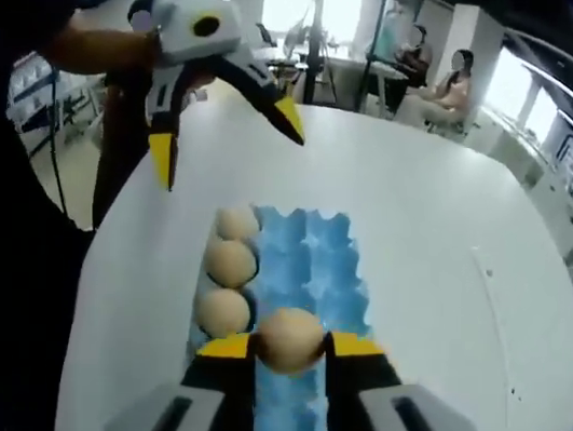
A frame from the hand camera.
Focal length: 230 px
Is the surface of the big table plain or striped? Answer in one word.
Plain

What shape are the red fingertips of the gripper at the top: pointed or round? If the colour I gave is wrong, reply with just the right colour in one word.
Yellow

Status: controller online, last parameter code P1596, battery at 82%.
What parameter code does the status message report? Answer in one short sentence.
The last parameter code is P1596.

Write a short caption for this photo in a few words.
Gripper holding an egg over a tray

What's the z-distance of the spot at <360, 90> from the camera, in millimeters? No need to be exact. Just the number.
1539

